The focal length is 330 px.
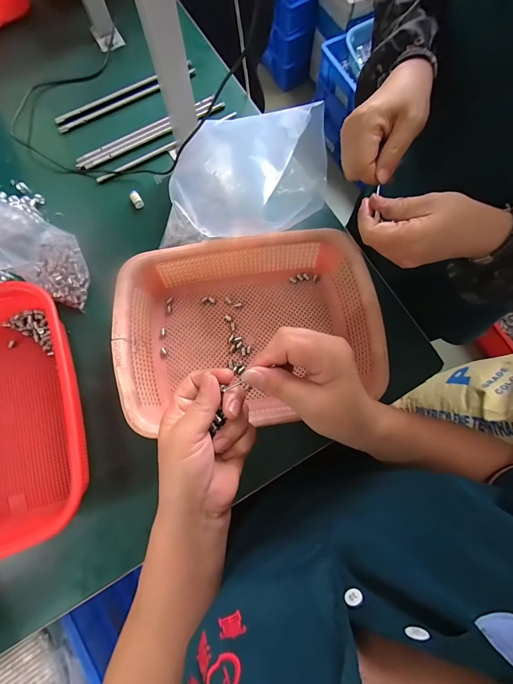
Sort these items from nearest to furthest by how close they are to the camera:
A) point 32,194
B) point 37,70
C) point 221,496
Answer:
point 221,496 < point 32,194 < point 37,70

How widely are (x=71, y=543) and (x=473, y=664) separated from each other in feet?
1.34

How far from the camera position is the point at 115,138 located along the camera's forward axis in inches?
20.27

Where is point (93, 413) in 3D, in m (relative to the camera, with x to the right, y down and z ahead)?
(-0.210, 0.092, 0.421)

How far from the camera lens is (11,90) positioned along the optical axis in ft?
1.80

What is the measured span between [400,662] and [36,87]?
82.9cm

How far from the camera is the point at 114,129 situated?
1.697 ft

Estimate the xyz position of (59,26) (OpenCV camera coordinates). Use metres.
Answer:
(-0.350, -0.560, 0.580)

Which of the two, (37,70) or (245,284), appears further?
(37,70)

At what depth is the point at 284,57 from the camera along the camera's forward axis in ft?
4.82

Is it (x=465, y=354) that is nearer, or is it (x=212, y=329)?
(x=212, y=329)

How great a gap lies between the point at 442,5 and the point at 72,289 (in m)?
0.52

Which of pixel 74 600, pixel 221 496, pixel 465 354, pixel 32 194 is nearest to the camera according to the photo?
pixel 221 496

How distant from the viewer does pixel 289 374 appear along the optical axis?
26.2 centimetres

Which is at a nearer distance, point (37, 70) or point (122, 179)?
point (122, 179)

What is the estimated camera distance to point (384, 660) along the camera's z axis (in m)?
0.17

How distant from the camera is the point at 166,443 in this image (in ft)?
0.86

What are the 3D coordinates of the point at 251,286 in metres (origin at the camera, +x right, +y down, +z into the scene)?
(-0.007, -0.077, 0.453)

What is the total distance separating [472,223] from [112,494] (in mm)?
473

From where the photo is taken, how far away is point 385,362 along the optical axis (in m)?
0.35

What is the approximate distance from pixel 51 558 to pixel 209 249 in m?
0.41

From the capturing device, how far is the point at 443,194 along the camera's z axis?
10.62 inches

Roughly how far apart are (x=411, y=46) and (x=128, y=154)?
0.40 m
